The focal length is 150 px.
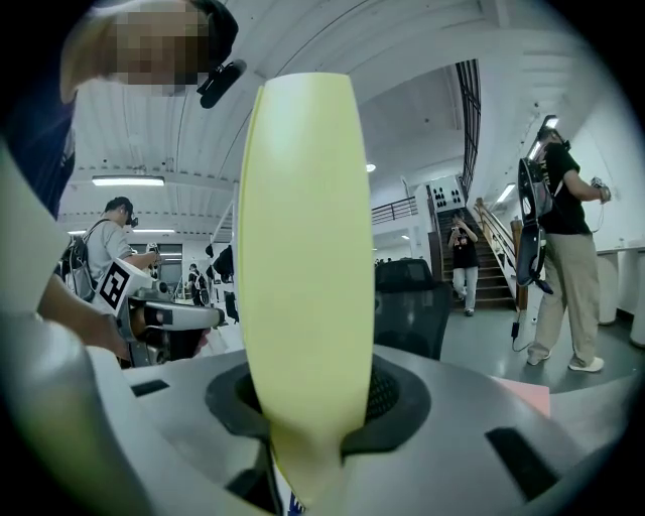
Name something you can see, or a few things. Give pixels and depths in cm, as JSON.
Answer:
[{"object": "folder", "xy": [303, 253], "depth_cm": 5.3}]

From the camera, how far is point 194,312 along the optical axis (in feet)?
0.49

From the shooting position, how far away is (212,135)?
1.29 metres

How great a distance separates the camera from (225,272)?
1.33 metres

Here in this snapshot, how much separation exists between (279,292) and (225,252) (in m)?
1.45

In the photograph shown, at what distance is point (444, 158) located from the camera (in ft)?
13.73

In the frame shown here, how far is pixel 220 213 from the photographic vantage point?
3.51m

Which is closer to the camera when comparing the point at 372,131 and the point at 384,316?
the point at 384,316

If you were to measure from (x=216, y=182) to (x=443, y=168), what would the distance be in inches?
302.21

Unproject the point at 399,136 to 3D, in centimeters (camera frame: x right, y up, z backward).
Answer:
(252.8, 407.7, -383.6)

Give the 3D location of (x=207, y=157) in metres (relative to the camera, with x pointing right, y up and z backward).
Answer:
(-1.652, 1.483, -1.620)

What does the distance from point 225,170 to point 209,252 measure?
4.977 feet

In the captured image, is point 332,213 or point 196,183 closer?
point 332,213

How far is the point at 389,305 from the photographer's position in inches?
31.41

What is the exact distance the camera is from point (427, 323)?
0.65m

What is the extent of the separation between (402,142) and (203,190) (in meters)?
5.98

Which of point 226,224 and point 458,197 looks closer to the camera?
point 226,224

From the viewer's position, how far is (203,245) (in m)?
4.37
